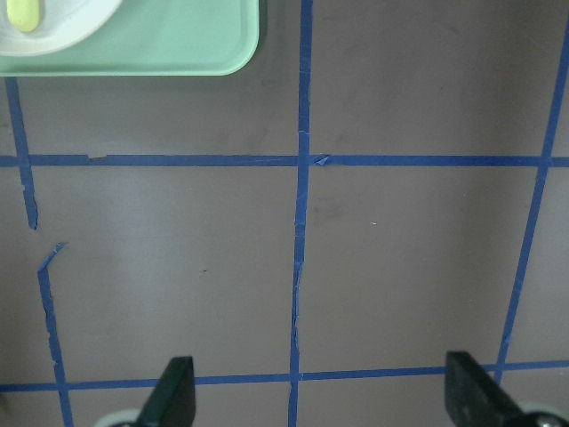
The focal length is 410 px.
the plate at 68,21 depth along approach from the fingertips - 7 inches
the plate at 68,21 height off gripper centerline, wrist view - 8 inches up
the plate at 68,21 lateral side vs the fingertips - left
